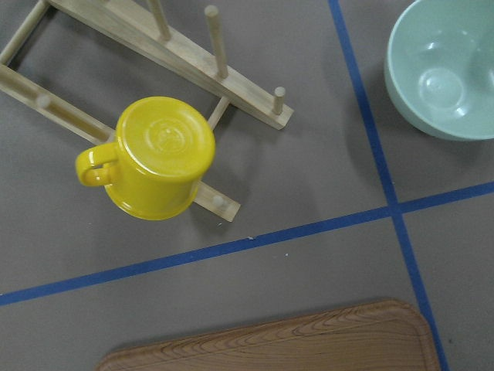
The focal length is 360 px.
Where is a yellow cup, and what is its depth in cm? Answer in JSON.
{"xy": [150, 170], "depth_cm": 22.5}
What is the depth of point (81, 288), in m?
0.33
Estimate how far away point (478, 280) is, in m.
0.32
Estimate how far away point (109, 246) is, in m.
0.33
